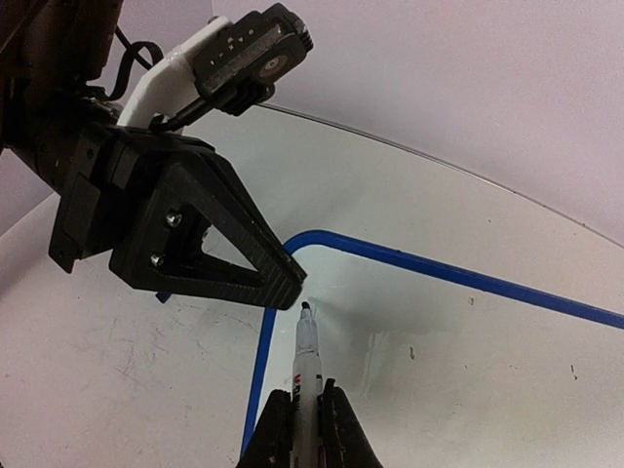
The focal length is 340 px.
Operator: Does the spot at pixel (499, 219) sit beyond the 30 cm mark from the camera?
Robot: Yes
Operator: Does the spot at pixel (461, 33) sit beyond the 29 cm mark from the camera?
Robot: Yes
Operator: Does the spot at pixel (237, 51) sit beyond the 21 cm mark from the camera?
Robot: No
